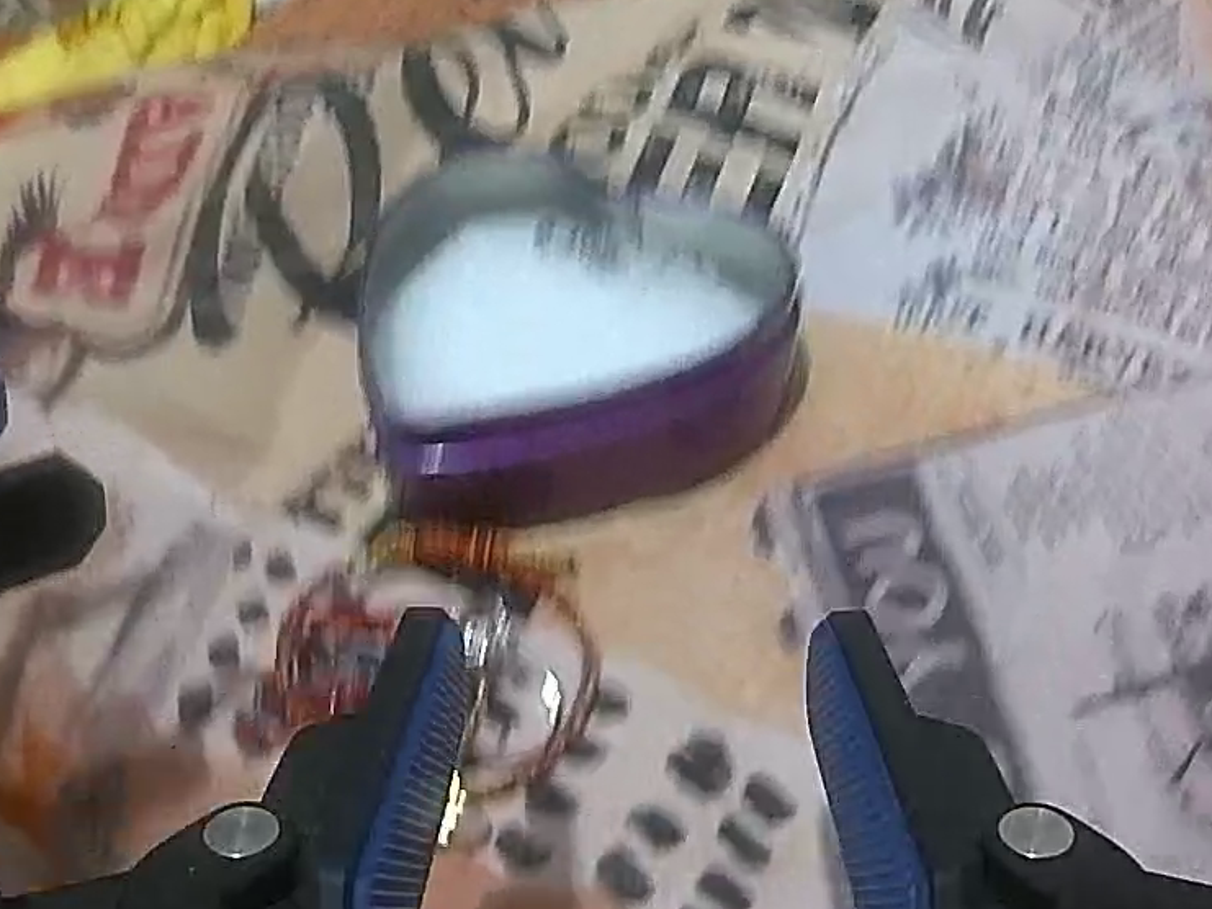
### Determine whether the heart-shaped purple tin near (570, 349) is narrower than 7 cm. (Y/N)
N

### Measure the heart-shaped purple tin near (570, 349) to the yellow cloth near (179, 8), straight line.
49.9 cm

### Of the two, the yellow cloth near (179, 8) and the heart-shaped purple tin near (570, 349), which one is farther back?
the yellow cloth

